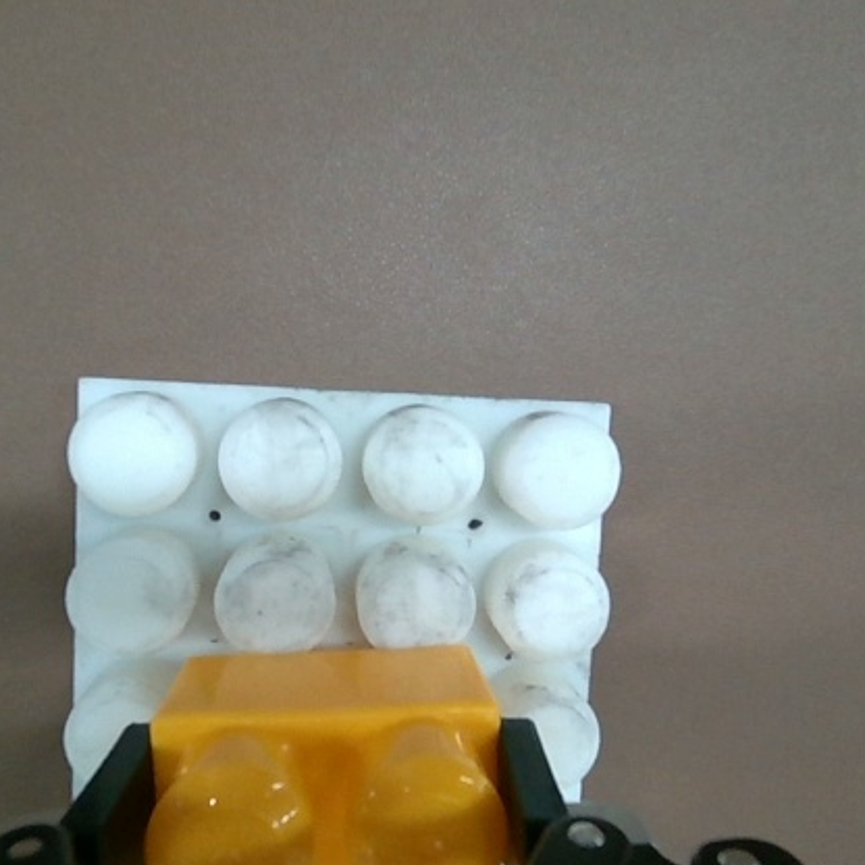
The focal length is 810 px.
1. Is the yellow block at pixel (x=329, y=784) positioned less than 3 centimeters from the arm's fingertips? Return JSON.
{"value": true}
